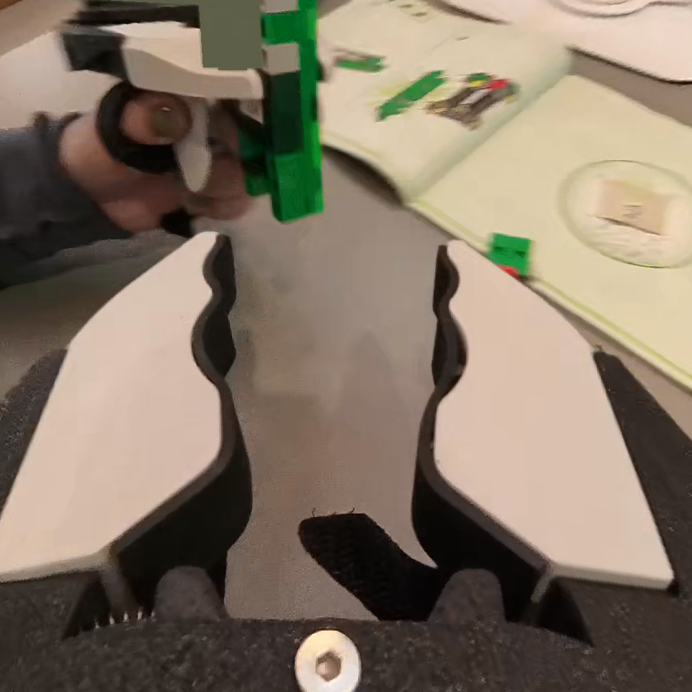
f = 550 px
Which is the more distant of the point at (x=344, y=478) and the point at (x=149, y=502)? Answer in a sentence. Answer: The point at (x=344, y=478) is more distant.
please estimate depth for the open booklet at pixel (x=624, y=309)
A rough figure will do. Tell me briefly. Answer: Approximately 29 centimetres.
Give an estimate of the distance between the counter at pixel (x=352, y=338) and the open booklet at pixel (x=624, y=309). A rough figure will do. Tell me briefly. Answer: Around 14 centimetres.
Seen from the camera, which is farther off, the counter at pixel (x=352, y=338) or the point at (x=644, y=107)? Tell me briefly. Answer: Farther: the point at (x=644, y=107)
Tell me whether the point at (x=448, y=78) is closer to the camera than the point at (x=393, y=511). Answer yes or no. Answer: no
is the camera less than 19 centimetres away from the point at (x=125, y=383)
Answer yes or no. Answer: yes
